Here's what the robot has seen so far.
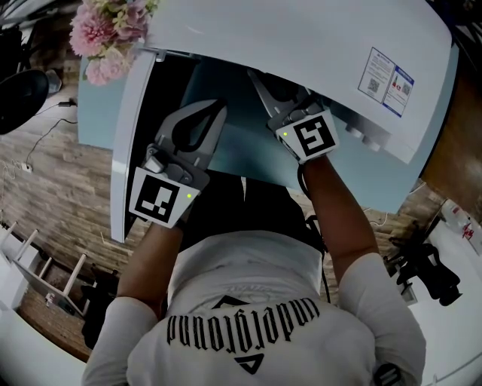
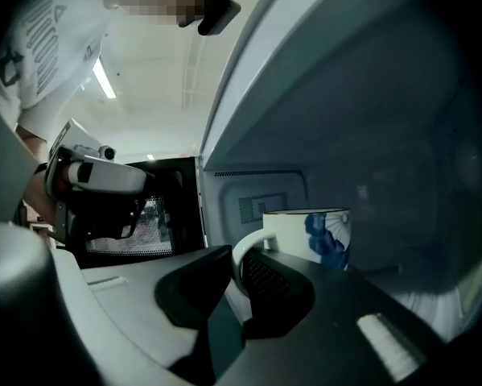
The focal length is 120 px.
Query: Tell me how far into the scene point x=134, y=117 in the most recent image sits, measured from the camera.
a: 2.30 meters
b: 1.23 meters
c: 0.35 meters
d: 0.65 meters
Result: a
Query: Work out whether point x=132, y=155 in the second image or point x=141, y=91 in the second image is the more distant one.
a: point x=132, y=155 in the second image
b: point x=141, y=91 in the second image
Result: a
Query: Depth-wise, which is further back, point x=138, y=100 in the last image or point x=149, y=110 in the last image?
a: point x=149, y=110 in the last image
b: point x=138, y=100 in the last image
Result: a
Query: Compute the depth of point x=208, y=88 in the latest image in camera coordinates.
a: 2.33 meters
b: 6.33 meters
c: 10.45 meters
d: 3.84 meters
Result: a
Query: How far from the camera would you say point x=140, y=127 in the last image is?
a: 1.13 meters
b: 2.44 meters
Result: b
